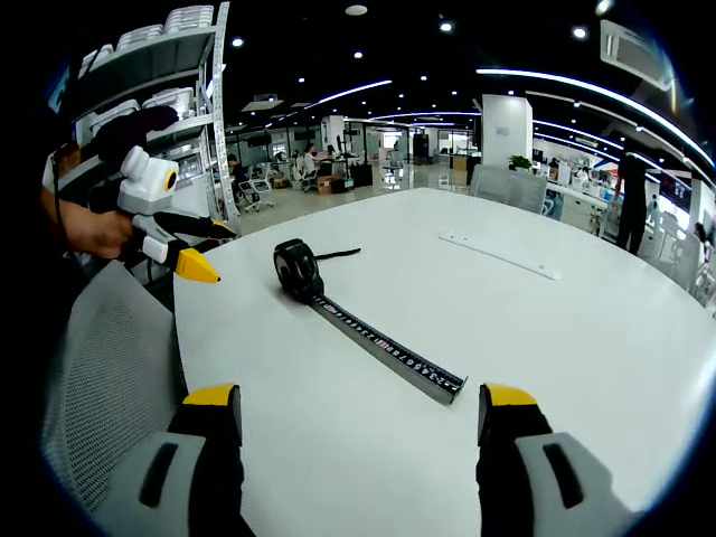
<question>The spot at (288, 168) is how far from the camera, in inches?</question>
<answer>About 209.6 inches.</answer>
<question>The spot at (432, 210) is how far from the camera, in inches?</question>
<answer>About 30.2 inches.</answer>
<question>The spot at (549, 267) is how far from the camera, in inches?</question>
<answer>About 16.1 inches.</answer>
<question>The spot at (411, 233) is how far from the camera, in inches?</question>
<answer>About 23.0 inches.</answer>
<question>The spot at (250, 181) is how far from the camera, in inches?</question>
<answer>About 160.4 inches.</answer>
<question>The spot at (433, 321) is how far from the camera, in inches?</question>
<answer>About 12.0 inches.</answer>
